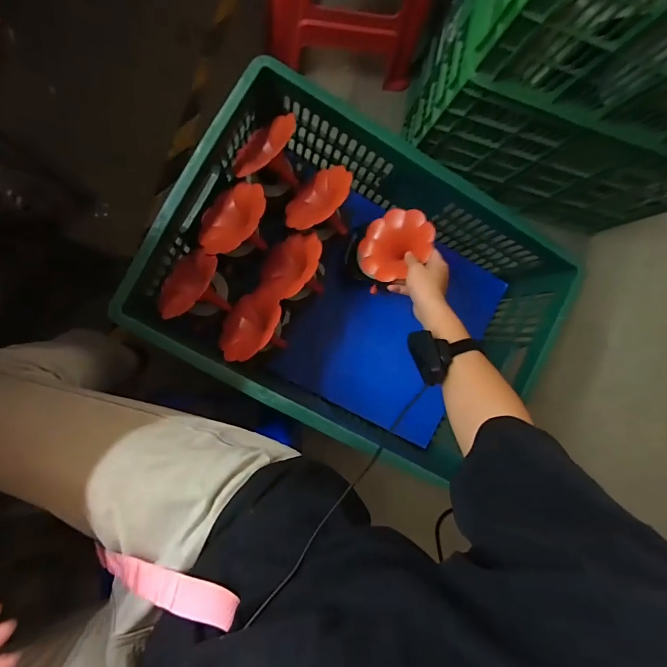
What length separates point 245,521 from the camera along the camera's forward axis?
15.38 inches

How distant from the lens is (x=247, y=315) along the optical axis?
0.652 m

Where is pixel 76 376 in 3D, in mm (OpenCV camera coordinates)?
(-367, 62, 548)

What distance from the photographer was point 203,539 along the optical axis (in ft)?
1.295

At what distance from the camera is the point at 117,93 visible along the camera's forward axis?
84.9 centimetres

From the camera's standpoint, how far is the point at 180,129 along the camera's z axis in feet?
3.159

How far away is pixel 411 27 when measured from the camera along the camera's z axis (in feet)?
2.824

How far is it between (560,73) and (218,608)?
84.1 centimetres

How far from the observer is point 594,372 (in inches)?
49.14

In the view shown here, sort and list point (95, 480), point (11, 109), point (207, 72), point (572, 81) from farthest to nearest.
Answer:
point (207, 72) → point (11, 109) → point (572, 81) → point (95, 480)

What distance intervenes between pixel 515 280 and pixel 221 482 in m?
0.679

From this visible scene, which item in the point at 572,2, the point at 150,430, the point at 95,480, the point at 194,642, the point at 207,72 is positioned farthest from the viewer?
the point at 207,72

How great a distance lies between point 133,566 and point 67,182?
0.801 meters

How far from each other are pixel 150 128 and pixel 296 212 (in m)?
0.539

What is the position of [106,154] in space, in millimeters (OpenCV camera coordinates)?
(-519, -409, 875)

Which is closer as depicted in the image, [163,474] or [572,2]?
[163,474]

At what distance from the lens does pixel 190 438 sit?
436 millimetres

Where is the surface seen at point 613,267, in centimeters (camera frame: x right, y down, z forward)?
(87.0, -20.5, 119.1)

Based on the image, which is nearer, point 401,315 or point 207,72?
point 401,315

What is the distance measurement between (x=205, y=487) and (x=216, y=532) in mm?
46

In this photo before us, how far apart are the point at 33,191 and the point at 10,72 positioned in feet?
0.671

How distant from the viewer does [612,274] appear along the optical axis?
1195mm

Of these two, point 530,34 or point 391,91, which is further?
point 391,91
